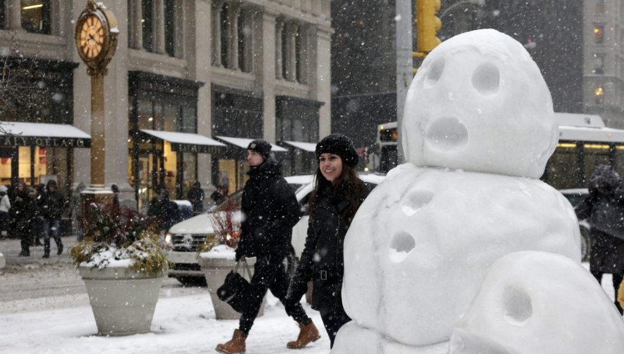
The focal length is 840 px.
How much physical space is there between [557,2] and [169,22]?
4040cm

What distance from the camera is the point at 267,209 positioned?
7.90 meters

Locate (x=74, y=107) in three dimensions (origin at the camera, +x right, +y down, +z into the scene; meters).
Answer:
(-7.94, -2.33, 28.12)

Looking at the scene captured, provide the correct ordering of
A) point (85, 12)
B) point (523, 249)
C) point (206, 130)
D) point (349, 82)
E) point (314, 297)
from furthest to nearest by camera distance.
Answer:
point (349, 82)
point (206, 130)
point (85, 12)
point (314, 297)
point (523, 249)

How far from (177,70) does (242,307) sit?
2697 cm

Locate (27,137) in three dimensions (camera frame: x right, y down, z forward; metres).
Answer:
(-8.60, -1.20, 25.41)

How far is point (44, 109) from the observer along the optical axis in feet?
89.8

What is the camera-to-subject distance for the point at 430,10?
12375mm

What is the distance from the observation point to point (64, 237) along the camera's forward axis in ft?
88.3

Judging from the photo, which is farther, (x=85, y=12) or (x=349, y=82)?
(x=349, y=82)

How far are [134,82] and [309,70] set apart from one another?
1357 cm

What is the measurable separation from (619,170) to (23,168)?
17.7m

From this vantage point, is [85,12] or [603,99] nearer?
[85,12]

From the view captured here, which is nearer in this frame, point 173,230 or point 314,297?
point 314,297

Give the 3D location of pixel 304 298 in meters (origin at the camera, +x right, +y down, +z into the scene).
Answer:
(-0.11, 1.73, 11.95)

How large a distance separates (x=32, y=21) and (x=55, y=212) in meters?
10.1

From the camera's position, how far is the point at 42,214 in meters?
20.2

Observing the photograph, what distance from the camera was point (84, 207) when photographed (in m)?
16.4

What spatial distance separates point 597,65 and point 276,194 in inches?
3042

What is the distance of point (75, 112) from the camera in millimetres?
28094

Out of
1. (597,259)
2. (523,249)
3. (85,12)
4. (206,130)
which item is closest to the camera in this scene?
(523,249)

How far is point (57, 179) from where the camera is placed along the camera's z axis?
27.5 metres

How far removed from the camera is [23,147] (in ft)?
86.9
